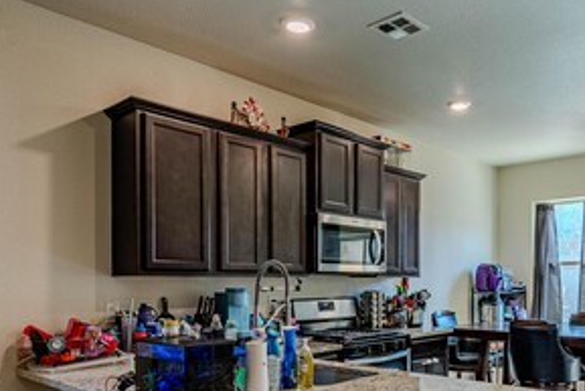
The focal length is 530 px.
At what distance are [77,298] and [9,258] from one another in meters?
0.36

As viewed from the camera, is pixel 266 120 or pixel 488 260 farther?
pixel 488 260

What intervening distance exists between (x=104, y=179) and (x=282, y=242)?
42.0 inches

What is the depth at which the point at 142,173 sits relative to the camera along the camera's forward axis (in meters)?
2.97

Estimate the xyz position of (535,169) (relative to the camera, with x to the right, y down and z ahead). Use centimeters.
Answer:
(274, -30, 575)

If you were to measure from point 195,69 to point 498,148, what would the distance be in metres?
3.18

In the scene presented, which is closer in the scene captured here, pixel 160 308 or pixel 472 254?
pixel 160 308

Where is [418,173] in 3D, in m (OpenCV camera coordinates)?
(1.19, -0.19, 4.96)

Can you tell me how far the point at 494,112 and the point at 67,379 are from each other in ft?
11.4

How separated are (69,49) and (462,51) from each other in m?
2.10

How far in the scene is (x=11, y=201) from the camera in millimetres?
2879

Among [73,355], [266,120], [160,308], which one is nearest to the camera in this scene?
[73,355]

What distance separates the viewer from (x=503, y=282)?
5.48 metres

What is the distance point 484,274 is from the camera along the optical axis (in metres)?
5.47

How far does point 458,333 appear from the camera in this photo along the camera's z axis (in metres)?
4.20

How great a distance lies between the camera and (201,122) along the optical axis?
10.5 feet

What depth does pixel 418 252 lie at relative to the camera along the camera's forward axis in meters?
4.67

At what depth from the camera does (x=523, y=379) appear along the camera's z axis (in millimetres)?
3466

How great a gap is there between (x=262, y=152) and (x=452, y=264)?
110 inches

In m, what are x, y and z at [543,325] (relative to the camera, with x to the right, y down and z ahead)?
(1.72, 0.88, 3.33)

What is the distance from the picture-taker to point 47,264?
9.60 feet

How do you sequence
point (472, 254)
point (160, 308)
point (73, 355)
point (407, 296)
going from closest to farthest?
point (73, 355) → point (160, 308) → point (407, 296) → point (472, 254)

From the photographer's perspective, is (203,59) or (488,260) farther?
(488,260)
